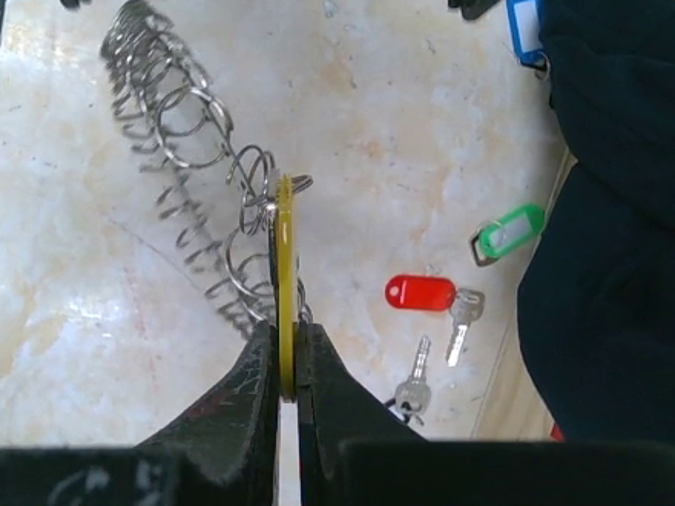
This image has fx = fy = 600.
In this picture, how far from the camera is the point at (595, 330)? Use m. about 0.322 metres
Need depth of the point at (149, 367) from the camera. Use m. about 0.346 metres
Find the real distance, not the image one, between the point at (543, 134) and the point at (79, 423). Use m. about 0.339 metres
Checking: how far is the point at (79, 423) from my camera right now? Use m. about 0.340 metres
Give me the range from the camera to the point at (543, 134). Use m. about 0.397 metres
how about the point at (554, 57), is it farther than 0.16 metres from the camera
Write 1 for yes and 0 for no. 1
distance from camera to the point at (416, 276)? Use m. about 0.388 metres
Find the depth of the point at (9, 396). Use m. about 0.325 metres
